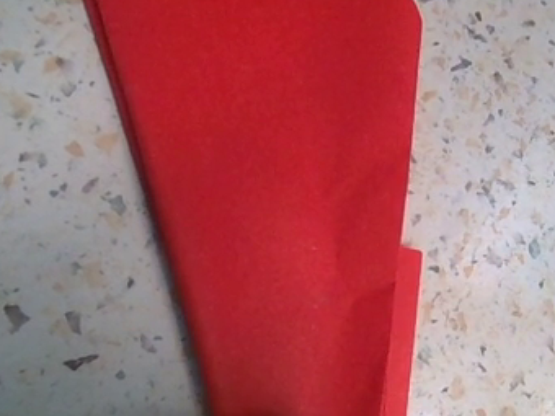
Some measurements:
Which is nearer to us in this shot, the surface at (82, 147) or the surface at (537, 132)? The surface at (82, 147).
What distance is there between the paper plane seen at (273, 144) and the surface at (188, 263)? ~0.9 inches.
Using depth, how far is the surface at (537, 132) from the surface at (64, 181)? ~3.6 inches.
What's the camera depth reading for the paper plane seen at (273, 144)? ~3.8 inches.
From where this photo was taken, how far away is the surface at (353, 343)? ~3.9 inches.
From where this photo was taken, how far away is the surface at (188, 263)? ~3.6 inches.
